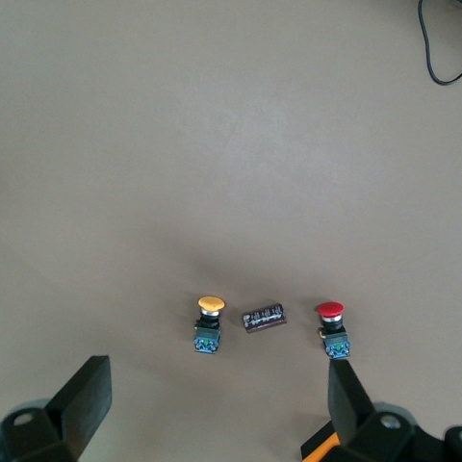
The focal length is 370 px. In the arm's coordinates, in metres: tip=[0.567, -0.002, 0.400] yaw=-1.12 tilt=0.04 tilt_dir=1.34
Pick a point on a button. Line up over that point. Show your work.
Button: pixel (331, 312)
Spot straight below the gripper: (247, 247)
Gap right in the image ≈ 0.125 m
Gap up in the image ≈ -0.095 m
Image right, in the arm's axes = (cos(yaw), sin(yaw)) = (cos(-1.12), sin(-1.12)) = (0.436, -0.900)
Image up, in the arm's axes = (-sin(yaw), cos(yaw)) = (0.900, 0.436)
Move = gap right × image right + gap up × image up = 0.125 × (0.436, -0.900) + (-0.095) × (0.900, 0.436) = (-0.031, -0.154) m
Target = tip + move = (0.567, -0.002) + (-0.031, -0.154) = (0.536, -0.156) m
Length of the move = √((-0.031)² + (-0.154)²) = 0.157 m
Already lined up (within 0.02 m)? 0.157 ≥ 0.02, so no
